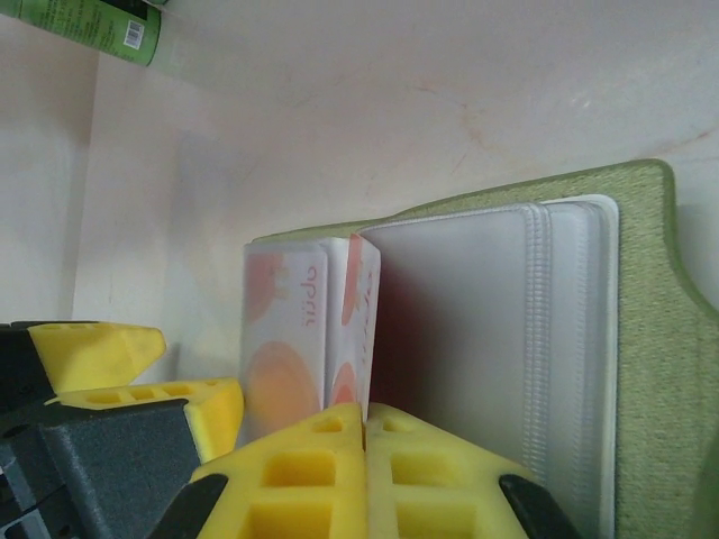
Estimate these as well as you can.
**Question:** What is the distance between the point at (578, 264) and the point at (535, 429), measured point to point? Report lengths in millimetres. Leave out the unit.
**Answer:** 32

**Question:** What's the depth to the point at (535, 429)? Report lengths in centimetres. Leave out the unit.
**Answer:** 8.3

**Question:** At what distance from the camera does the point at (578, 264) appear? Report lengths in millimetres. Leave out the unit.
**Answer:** 80

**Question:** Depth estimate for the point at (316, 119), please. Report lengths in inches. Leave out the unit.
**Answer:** 6.7

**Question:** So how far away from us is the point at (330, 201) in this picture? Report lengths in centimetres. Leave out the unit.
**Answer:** 15.7

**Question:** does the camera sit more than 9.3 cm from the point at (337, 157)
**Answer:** Yes

